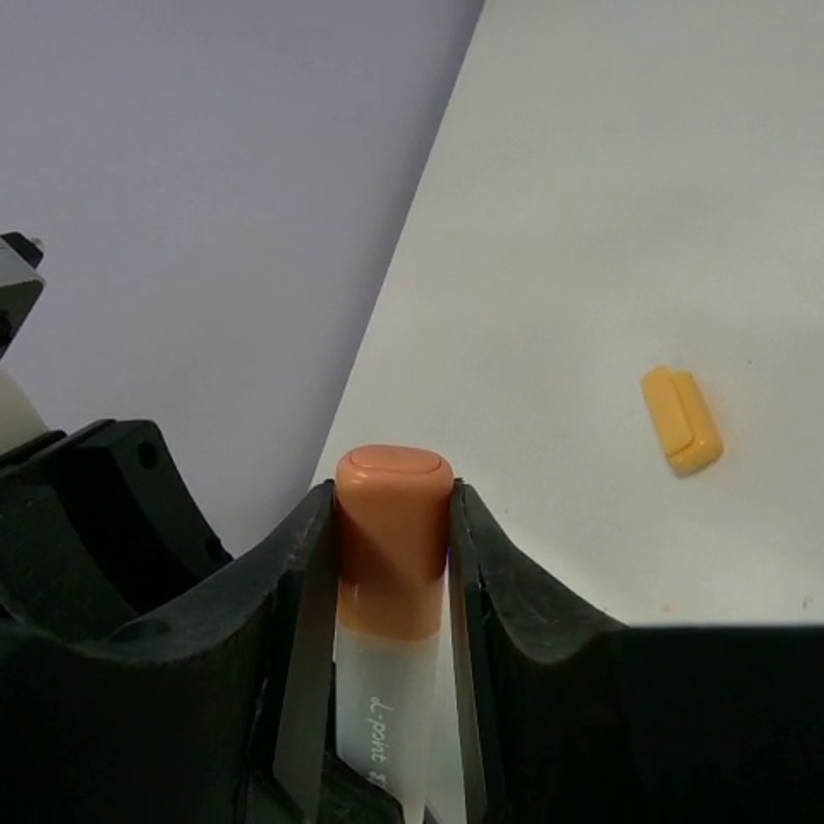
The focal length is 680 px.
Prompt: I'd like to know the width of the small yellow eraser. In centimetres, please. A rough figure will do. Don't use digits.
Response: two centimetres

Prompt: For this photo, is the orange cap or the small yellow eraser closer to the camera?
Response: the orange cap

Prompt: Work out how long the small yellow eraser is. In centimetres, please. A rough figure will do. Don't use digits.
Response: five centimetres

